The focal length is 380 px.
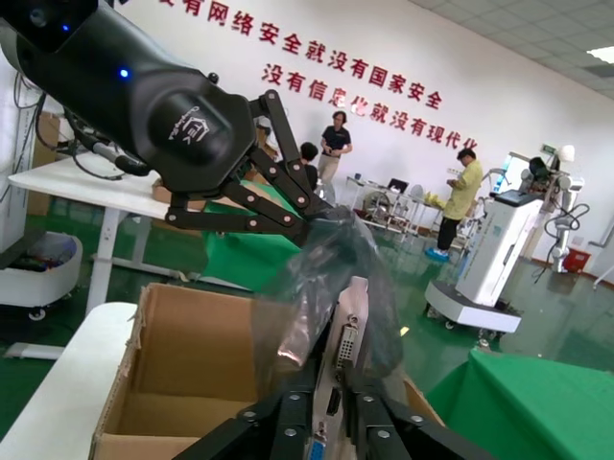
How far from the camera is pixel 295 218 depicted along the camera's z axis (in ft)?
0.796

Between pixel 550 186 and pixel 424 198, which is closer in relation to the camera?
pixel 550 186

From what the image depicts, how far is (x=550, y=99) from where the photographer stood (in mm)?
6546

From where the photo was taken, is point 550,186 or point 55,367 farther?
point 550,186

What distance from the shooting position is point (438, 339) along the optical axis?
2858 millimetres

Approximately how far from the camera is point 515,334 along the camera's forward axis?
3.459 metres

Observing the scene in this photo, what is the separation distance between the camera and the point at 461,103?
644.9cm

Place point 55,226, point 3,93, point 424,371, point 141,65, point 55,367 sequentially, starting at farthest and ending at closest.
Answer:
point 55,226
point 424,371
point 3,93
point 55,367
point 141,65

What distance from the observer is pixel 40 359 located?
140.9cm

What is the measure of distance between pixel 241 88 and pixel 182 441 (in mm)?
6380

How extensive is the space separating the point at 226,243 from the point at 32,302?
0.893 m

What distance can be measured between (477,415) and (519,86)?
708.5 cm

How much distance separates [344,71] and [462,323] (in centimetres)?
474.3

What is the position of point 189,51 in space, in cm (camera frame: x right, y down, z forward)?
(-186.9, -283.8, 583.6)

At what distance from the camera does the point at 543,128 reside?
6.654m

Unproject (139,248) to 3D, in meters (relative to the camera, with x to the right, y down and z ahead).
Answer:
(-1.062, 0.102, 2.347)

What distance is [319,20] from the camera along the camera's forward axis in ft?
19.481
